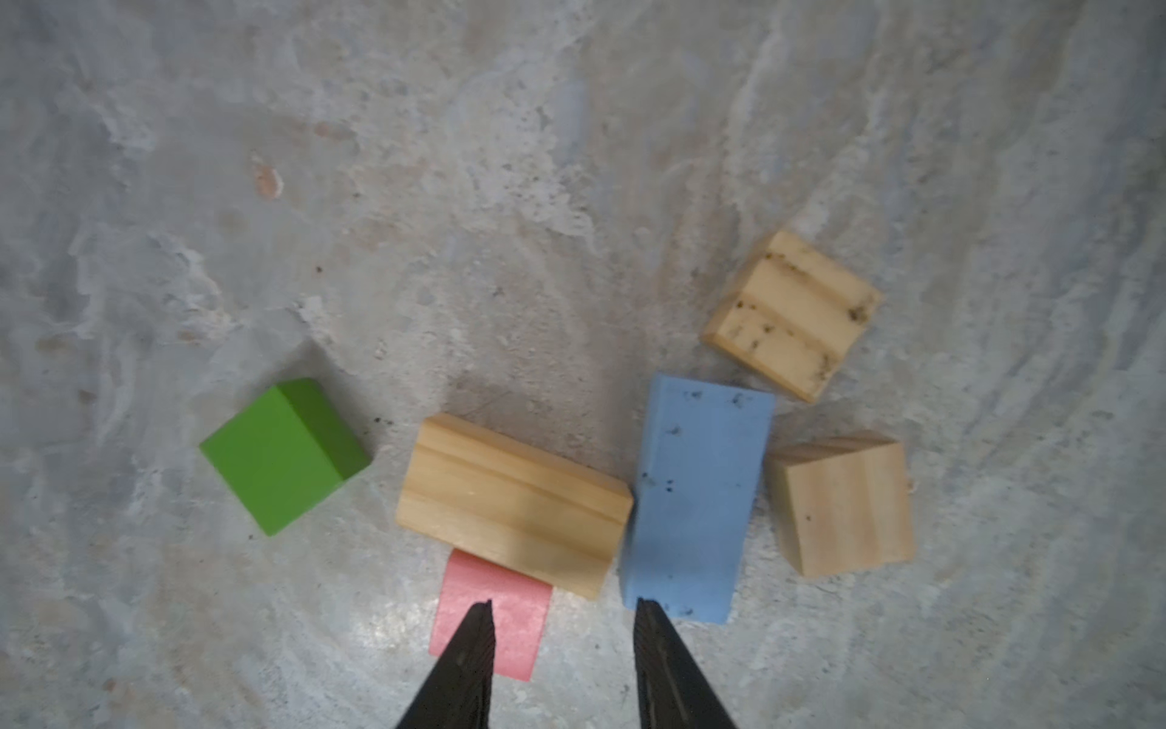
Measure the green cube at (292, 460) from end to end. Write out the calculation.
Actual size ≈ 3.1 cm
Endpoints: (250, 404), (322, 499)
Size in the image = √((322 − 250)² + (499 − 404)²) = 119 px
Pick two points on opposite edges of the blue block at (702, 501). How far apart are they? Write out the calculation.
Actual size ≈ 3.2 cm
Endpoints: (633, 489), (752, 510)
Size in the image = √((752 − 633)² + (510 − 489)²) = 121 px
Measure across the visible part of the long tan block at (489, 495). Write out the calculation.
Actual size ≈ 6.1 cm
Endpoints: (409, 464), (620, 546)
Size in the image = √((620 − 409)² + (546 − 464)²) = 226 px
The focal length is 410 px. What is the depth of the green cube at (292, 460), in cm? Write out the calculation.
Depth = focal length × actual size ÷ size in the image = 410 × 3.1 ÷ 119 = 10.7 cm
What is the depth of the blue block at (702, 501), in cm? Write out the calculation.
Depth = focal length × actual size ÷ size in the image = 410 × 3.2 ÷ 121 = 10.8 cm
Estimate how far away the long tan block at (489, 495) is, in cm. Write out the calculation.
Depth = focal length × actual size ÷ size in the image = 410 × 6.1 ÷ 226 = 11.1 cm
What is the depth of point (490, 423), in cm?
12.3
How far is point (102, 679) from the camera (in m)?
0.142
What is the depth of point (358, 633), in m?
0.135
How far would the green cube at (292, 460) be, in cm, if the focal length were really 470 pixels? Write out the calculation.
Depth = focal length × actual size ÷ size in the image = 470 × 3.1 ÷ 119 = 12.2 cm
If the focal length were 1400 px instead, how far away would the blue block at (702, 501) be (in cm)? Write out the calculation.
Depth = focal length × actual size ÷ size in the image = 1400 × 3.2 ÷ 121 = 37.0 cm
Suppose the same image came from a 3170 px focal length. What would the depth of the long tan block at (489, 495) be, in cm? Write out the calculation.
Depth = focal length × actual size ÷ size in the image = 3170 × 6.1 ÷ 226 = 85.6 cm
